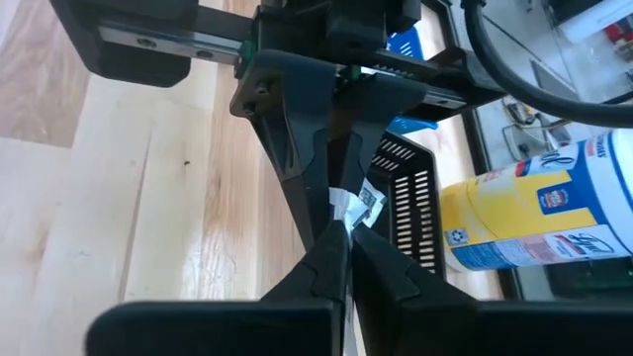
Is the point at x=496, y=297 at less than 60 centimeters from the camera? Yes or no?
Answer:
yes
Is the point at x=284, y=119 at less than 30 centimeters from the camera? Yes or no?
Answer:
yes
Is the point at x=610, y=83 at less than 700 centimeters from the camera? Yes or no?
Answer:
yes
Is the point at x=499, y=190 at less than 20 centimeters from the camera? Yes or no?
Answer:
no
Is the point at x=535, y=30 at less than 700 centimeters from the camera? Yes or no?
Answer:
yes
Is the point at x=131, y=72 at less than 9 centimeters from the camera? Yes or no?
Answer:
no
